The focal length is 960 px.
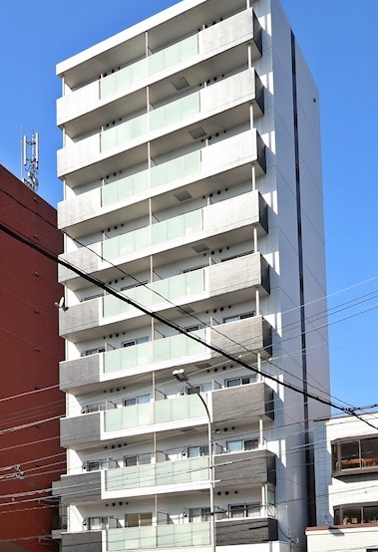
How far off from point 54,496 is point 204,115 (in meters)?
24.1

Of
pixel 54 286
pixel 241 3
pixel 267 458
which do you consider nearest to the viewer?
pixel 267 458

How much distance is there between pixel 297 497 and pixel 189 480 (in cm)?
573

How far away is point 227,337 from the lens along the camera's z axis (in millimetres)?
49442

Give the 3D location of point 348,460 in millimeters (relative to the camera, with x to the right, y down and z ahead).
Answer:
(7971, 9243, 47903)

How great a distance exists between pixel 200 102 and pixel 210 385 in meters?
16.0

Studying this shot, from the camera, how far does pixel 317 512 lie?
48679 millimetres

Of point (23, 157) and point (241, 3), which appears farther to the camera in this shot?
point (23, 157)

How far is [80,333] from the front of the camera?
186 ft

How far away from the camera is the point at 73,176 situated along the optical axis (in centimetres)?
5987

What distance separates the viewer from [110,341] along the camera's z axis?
2228 inches

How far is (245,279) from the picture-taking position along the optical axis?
49.8 metres

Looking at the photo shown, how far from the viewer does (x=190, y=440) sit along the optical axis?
5097 cm

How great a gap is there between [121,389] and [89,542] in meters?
8.72

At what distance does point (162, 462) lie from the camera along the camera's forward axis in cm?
5010

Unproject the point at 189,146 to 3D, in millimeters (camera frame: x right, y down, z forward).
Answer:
(57, -7568, 56217)

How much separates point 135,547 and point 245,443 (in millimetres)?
8078

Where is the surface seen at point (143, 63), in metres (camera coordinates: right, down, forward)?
(-2.75, -12.76, 57.50)

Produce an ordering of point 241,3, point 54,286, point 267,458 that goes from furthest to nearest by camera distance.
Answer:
point 54,286 → point 241,3 → point 267,458

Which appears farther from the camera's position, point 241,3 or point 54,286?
point 54,286

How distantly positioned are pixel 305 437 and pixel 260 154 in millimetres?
15442

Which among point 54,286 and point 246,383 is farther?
point 54,286

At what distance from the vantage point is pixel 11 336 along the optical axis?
62687 millimetres
